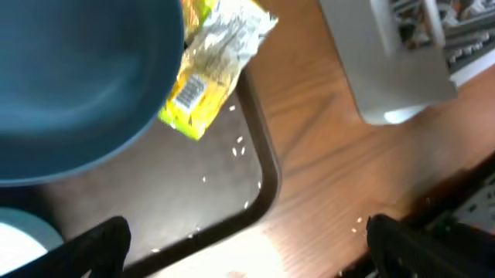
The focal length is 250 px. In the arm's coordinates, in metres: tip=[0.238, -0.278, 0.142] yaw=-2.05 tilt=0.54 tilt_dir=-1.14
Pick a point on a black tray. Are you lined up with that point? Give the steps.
Black tray: at (184, 209)
Spot straight below the gripper: (193, 168)
Error right in the picture ~ -0.008 m
Error up in the picture ~ -0.038 m
Picture right, in the arm's axes = (cos(yaw), sin(yaw)) = (cos(-2.05), sin(-2.05)) = (-0.461, -0.887)
Picture up, in the arm's axes = (-sin(yaw), cos(yaw)) = (0.887, -0.461)
Move = error right * picture right + error up * picture up = -0.008 * (-0.461, -0.887) + (-0.038) * (0.887, -0.461) = (-0.030, 0.025) m
Target = tip + move = (0.238, -0.278) + (-0.030, 0.025) = (0.208, -0.253) m
Length of the move = sqrt((-0.030)**2 + 0.025**2) = 0.039 m
Lined up (within 0.02 m)? 0.039 >= 0.02, so no
